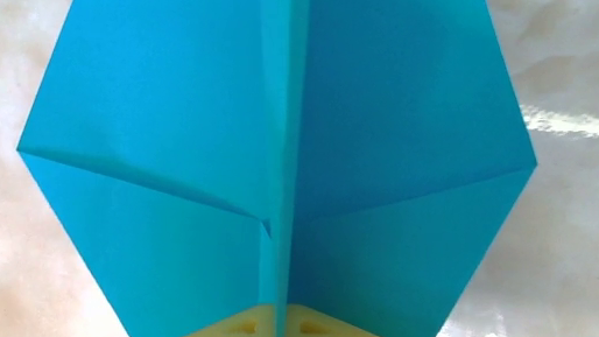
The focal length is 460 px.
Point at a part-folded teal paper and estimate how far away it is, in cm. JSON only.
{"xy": [304, 74], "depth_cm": 9.3}
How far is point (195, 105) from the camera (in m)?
0.10
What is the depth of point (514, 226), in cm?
11.2
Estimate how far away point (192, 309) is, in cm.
9.8
